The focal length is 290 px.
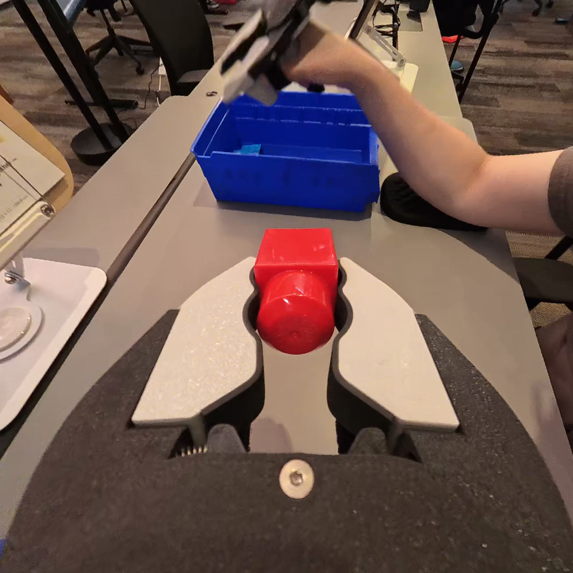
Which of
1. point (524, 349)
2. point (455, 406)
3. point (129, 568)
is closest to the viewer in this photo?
point (129, 568)

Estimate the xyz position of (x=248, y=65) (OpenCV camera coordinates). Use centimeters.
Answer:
(-4.5, -27.1, 34.3)

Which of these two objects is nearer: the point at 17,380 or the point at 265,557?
the point at 265,557

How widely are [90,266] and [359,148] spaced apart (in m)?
0.535

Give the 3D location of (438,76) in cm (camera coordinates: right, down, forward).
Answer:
(47.4, -65.4, 84.0)

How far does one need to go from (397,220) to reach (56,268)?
0.538 m

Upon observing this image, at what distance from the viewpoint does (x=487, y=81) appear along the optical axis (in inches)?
87.76

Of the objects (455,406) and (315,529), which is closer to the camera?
(315,529)

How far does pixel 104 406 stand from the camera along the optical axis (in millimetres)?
68

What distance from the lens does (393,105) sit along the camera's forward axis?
14.26 inches

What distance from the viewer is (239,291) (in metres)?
0.104

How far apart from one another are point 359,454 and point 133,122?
8.561 feet

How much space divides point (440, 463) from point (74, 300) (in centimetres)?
48.1

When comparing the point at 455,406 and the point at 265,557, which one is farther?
the point at 455,406

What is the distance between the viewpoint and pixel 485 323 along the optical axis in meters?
0.365

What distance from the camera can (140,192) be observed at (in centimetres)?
54.0

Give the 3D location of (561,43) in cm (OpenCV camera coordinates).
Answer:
(271.2, -240.0, 258.5)

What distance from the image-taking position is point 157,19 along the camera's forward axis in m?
1.034

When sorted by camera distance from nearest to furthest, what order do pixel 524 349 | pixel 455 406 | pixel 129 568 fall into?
pixel 129 568, pixel 455 406, pixel 524 349

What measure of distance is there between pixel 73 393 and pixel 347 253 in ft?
1.292

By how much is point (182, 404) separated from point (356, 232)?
0.436 meters

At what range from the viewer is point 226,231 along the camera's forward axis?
1.567 feet

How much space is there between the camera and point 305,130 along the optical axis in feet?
1.872
